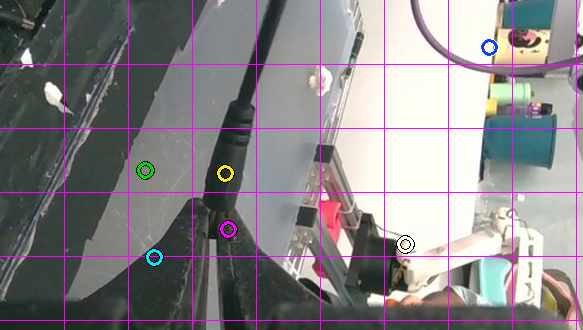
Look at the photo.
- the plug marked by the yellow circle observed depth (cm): 13.2
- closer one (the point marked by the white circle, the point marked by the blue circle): point marked by the white circle
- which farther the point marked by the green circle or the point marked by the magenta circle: point marked by the green circle
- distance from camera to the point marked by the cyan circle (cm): 9.7
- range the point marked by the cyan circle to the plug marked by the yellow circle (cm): 3.9
